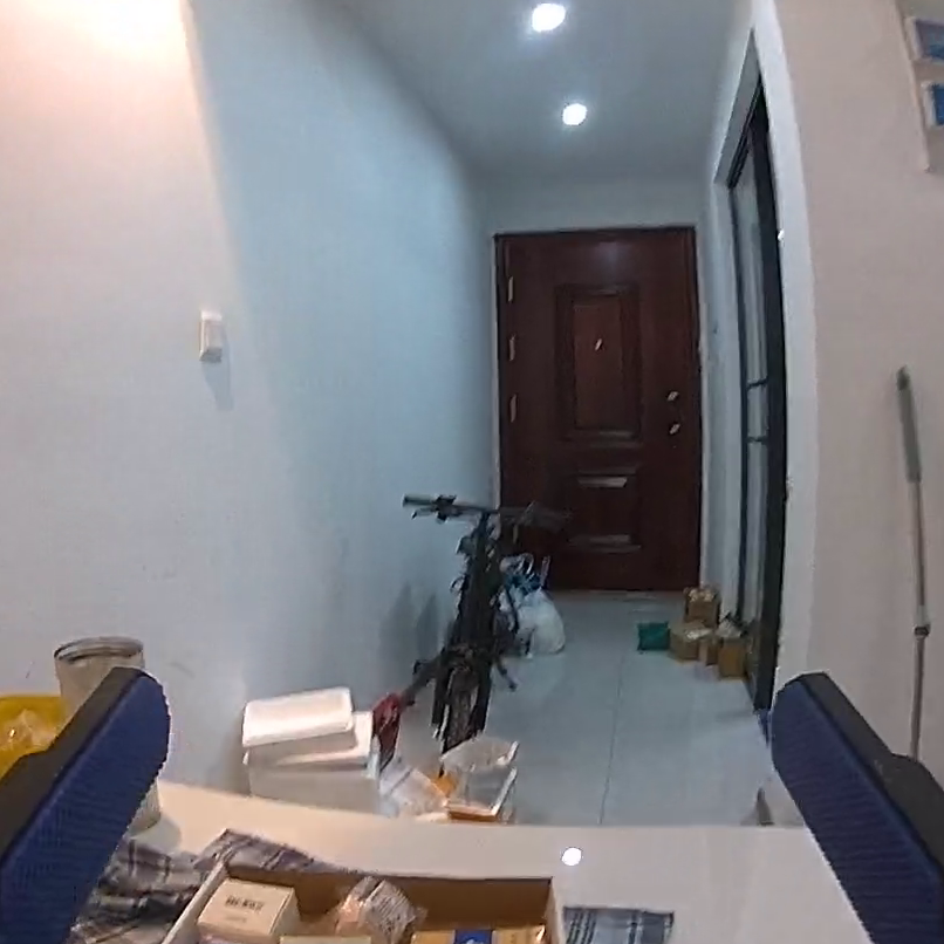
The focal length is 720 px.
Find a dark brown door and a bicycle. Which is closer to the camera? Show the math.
Dark brown door: at (599, 412), depth ≈ 422.8 cm
Bicycle: at (479, 611), depth ≈ 259.8 cm
Depths: 259.8 < 422.8
Closer: bicycle
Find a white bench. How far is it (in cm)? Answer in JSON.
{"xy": [702, 863], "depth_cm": 50.4}
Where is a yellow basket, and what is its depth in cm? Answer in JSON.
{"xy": [5, 729], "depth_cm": 57.5}
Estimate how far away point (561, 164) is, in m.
3.74
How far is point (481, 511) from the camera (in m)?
2.22
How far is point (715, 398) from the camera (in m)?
3.74
